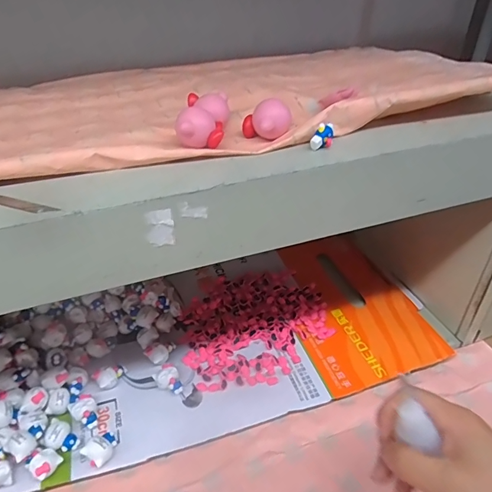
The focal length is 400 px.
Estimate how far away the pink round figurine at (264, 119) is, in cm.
30.0
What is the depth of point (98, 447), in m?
0.369
